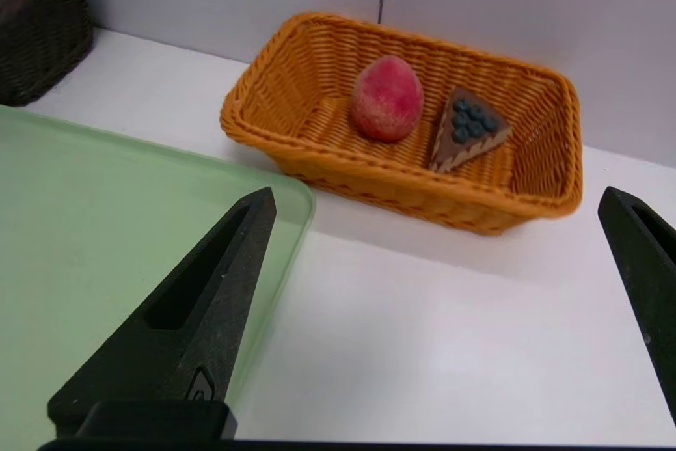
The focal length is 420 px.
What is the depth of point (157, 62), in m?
0.494
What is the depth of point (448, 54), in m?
0.429
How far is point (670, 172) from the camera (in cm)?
49.8
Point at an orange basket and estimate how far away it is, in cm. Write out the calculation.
Location: (402, 190)
Opposite edges: (239, 79), (582, 169)
Size in pixels = sqrt((582 - 239)**2 + (169 - 79)**2) = 355 px
Actual size ~ 30.0 cm
Depth = focal length * actual size / size in pixels = 420 * 30.0 / 355 = 35.5 cm
